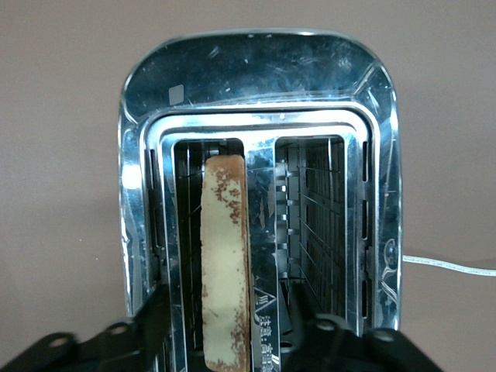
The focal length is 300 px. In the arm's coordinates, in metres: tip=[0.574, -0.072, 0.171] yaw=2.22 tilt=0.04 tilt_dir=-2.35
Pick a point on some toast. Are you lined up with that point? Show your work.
Toast: at (224, 249)
Where the gripper would land: (230, 296)
Offset right in the picture ≈ 0.001 m
Offset up in the picture ≈ 0.037 m
Picture right, in the arm's axes = (cos(yaw), sin(yaw)) = (cos(2.22), sin(2.22)) = (-0.605, 0.797)
Picture up, in the arm's axes = (-sin(yaw), cos(yaw)) = (-0.797, -0.605)
Move = offset right · picture right + offset up · picture up = 0.001 · (-0.605, 0.797) + 0.037 · (-0.797, -0.605) = (-0.030, -0.022) m
Target = tip + move = (0.574, -0.072) + (-0.030, -0.022) = (0.544, -0.094) m
Distance to move = √((-0.030)² + (-0.022)²) = 0.037 m
Lined up (within 0.02 m)? 0.037 ≥ 0.02, so no
